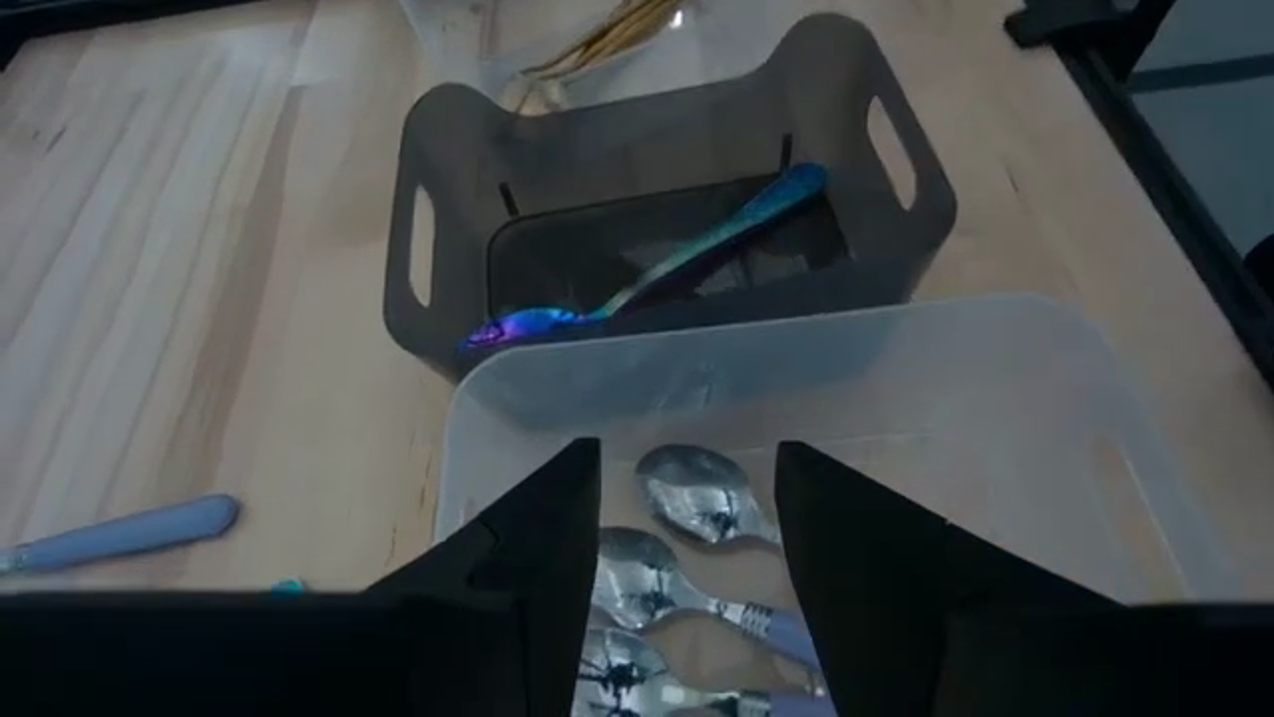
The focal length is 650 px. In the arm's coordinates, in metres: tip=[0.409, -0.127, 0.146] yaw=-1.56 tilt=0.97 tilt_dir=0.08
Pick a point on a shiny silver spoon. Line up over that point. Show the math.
Shiny silver spoon: pixel (643, 590)
Going straight down, the gripper lands at: (716, 653)
Offset right in the image: about -0.025 m
Offset up in the image: about 0.021 m
Image right, in the arm's axes = (cos(yaw), sin(yaw)) = (cos(-1.56), sin(-1.56)) = (0.011, -1.000)
Image up, in the arm's axes = (-sin(yaw), cos(yaw)) = (1.000, 0.011)
Move = offset right * image right + offset up * image up = -0.025 * (0.011, -1.000) + 0.021 * (1.000, 0.011) = (0.021, 0.025) m
Target = tip + move = (0.409, -0.127) + (0.021, 0.025) = (0.430, -0.102) m
Length of the move = sqrt(0.021^2 + 0.025^2) = 0.033 m
Lined up to begin with (within 0.02 m)? 0.033 >= 0.02, so no
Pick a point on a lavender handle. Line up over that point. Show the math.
Lavender handle: pixel (180, 524)
Going straight down, the gripper lands at: (716, 653)
Offset right in the image: about -0.224 m
Offset up in the image: about 0.054 m
Image right, in the arm's axes = (cos(yaw), sin(yaw)) = (cos(-1.56), sin(-1.56)) = (0.011, -1.000)
Image up, in the arm's axes = (-sin(yaw), cos(yaw)) = (1.000, 0.011)
Move = offset right * image right + offset up * image up = -0.224 * (0.011, -1.000) + 0.054 * (1.000, 0.011) = (0.052, 0.225) m
Target = tip + move = (0.409, -0.127) + (0.052, 0.225) = (0.461, 0.098) m
Length of the move = sqrt(0.052^2 + 0.225^2) = 0.231 m
Lined up to begin with (within 0.02 m)? 0.231 >= 0.02, so no
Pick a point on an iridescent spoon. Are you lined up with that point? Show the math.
Iridescent spoon: pixel (803, 180)
Going straight down, the gripper lands at: (716, 653)
Offset right in the image: about 0.058 m
Offset up in the image: about 0.211 m
Image right, in the arm's axes = (cos(yaw), sin(yaw)) = (cos(-1.56), sin(-1.56)) = (0.011, -1.000)
Image up, in the arm's axes = (-sin(yaw), cos(yaw)) = (1.000, 0.011)
Move = offset right * image right + offset up * image up = 0.058 * (0.011, -1.000) + 0.211 * (1.000, 0.011) = (0.212, -0.056) m
Target = tip + move = (0.409, -0.127) + (0.212, -0.056) = (0.621, -0.183) m
Length of the move = sqrt(0.212^2 + (-0.056)^2) = 0.219 m
Lined up (within 0.02 m)? 0.219 >= 0.02, so no
